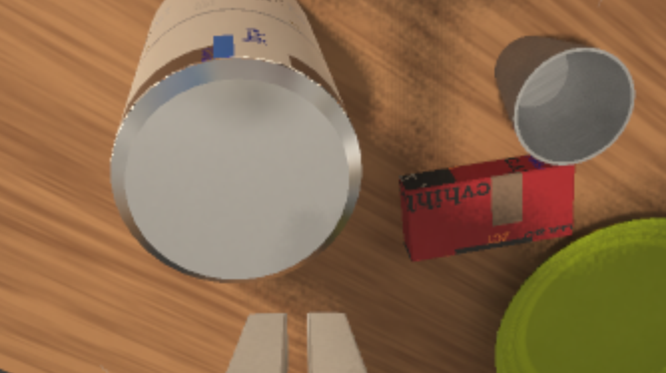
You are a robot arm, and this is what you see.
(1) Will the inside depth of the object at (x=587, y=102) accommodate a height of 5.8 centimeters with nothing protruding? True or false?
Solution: false
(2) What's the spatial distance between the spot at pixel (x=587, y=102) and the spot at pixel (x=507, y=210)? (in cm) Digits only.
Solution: 5.9
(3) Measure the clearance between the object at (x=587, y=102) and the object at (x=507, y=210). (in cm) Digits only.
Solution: 2.3
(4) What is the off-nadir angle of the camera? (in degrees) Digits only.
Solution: 28
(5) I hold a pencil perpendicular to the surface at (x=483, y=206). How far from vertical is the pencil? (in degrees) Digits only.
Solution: 0
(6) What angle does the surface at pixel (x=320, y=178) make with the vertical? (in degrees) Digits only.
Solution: 90
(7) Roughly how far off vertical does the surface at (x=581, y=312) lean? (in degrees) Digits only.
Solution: 90
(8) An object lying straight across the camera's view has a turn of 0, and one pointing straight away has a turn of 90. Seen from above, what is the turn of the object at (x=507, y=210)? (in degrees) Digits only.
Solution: 6
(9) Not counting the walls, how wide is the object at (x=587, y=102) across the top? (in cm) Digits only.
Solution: 4.4
